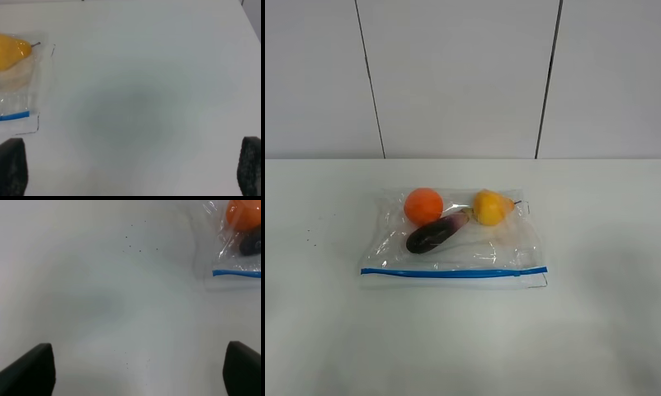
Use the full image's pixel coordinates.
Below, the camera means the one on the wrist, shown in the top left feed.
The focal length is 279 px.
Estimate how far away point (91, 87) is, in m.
0.501
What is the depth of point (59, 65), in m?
0.545
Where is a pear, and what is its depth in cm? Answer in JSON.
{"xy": [1, 51], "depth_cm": 51.7}
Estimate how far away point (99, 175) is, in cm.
39.2
